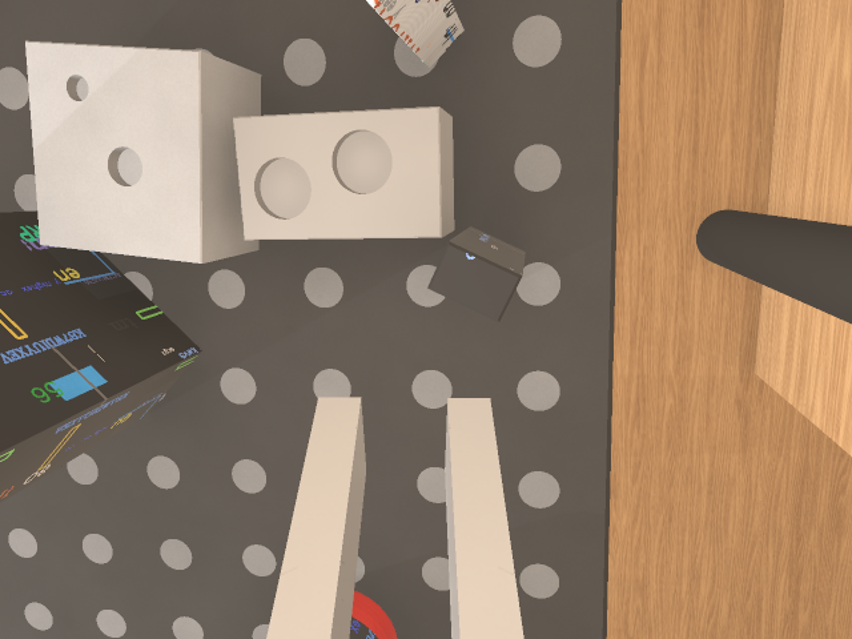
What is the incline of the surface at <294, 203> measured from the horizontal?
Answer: approx. 0°
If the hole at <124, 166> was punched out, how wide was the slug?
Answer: approx. 1.3 centimetres
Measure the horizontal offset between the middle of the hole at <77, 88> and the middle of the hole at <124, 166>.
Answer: approx. 2.9 centimetres
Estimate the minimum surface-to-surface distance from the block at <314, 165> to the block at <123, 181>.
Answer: approx. 0.5 centimetres
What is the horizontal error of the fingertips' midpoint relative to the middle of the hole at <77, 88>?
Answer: approx. 14.9 centimetres
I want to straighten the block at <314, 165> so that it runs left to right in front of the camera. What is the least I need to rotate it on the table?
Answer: approx. 2°
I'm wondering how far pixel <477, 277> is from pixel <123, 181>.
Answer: approx. 12.9 centimetres
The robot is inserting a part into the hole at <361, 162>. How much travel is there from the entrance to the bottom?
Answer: approx. 0.5 centimetres
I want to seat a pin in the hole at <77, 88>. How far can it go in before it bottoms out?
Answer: approx. 0.5 centimetres
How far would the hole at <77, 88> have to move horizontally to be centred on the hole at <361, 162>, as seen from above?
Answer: approx. 9.6 centimetres
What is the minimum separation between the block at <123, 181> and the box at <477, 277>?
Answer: approx. 8.1 centimetres
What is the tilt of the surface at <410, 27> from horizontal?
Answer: approx. 90°
